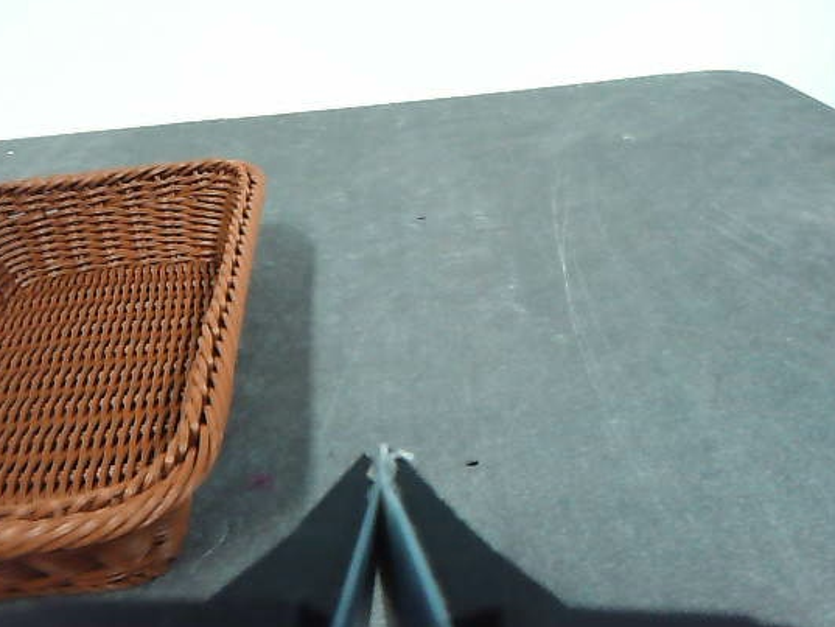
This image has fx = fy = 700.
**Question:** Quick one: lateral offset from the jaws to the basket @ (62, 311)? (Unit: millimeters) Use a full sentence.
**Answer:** I need to move sideways to line up with the basket @ (62, 311), and the move is 184 millimeters to the left.

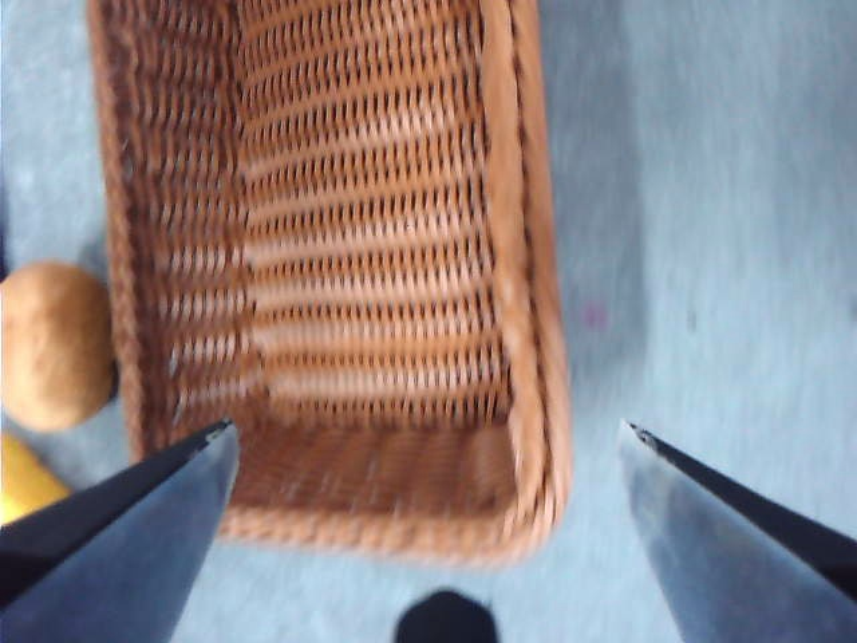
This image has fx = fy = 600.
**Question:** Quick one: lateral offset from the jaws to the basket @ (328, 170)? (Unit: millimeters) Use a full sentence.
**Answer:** I need to move sideways to line up with the basket @ (328, 170), and the move is 51 millimeters to the left.

